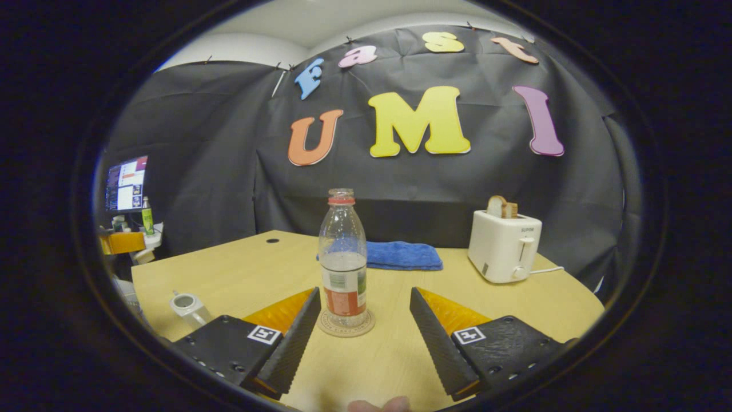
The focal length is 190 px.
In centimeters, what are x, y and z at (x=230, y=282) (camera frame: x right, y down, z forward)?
(-30.5, 15.2, 33.0)

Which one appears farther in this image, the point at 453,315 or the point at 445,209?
the point at 445,209

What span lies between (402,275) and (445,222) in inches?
11.73

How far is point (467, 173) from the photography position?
1.755 feet

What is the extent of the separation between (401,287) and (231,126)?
3.921 feet

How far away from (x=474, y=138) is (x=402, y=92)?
0.36 metres

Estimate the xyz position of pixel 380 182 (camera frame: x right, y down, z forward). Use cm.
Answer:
(6.3, -17.3, 67.3)

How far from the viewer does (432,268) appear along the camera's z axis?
432mm

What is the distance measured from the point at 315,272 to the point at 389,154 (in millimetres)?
515

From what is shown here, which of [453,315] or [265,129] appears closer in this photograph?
[453,315]

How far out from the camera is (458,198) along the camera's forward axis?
564 millimetres

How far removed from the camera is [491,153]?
18.85 inches

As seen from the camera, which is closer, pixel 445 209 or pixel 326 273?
pixel 326 273

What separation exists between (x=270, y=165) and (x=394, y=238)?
29.38 inches

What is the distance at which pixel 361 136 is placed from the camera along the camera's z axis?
69.1cm

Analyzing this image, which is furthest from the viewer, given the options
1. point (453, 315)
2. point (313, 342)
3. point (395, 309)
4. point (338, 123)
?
point (338, 123)

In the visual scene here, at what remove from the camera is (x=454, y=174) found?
55.7 cm

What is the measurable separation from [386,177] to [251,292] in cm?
58.6

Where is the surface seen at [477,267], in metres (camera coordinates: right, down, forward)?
(0.293, 0.128, 0.411)

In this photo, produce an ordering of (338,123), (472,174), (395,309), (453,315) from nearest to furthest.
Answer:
(453,315)
(395,309)
(472,174)
(338,123)

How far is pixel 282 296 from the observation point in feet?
1.02

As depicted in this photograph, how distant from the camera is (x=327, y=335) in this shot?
0.21m

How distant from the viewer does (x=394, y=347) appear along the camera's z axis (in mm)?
190
